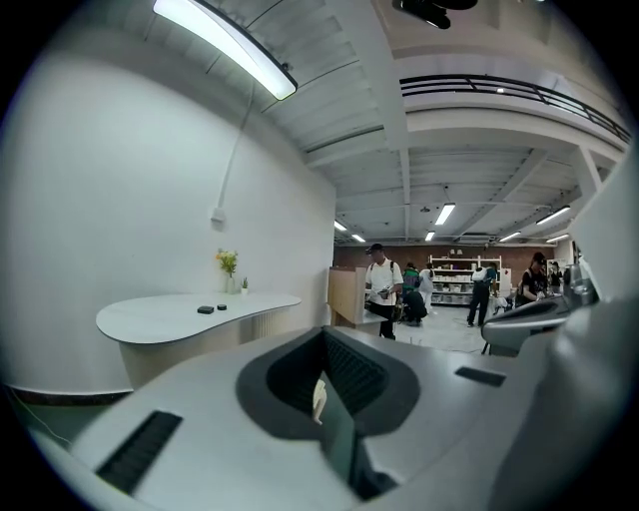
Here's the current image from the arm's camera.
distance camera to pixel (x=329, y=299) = 2.21 m.
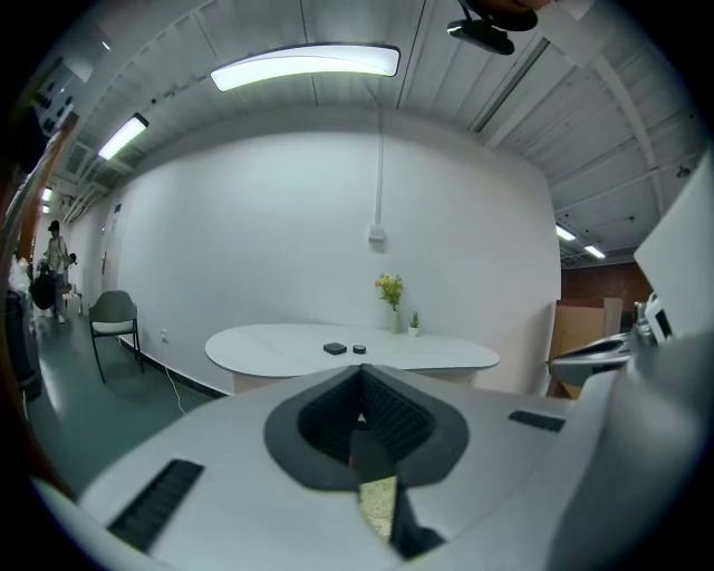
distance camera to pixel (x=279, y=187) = 0.98 m.
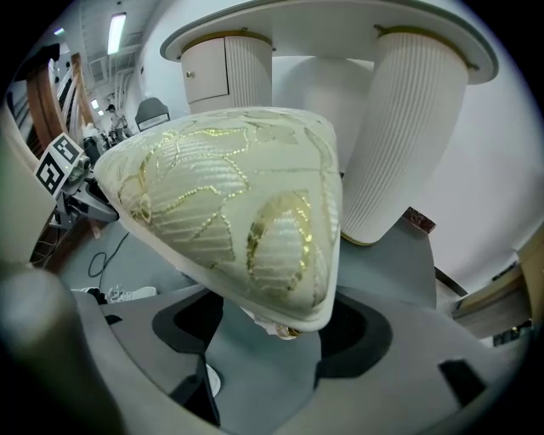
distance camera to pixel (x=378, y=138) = 0.26 m.
